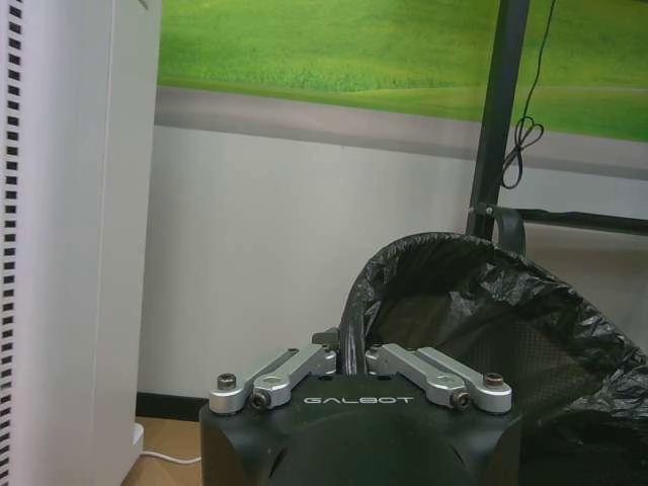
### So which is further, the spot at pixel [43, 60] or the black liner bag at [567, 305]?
Of the spot at pixel [43, 60] and the black liner bag at [567, 305], the more distant from the viewpoint is the spot at pixel [43, 60].

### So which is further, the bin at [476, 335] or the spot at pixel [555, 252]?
Of the bin at [476, 335] and the spot at pixel [555, 252], the more distant from the viewpoint is the spot at pixel [555, 252].

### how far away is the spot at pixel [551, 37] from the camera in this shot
The estimated depth of the spot at pixel [551, 37] from the camera is 88.3 centimeters.

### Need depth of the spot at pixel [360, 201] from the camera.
The camera sees the spot at pixel [360, 201] at a depth of 91.7 centimeters.

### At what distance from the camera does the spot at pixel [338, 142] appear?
The spot at pixel [338, 142] sits 89.9 centimeters from the camera.

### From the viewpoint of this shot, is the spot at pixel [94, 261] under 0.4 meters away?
No

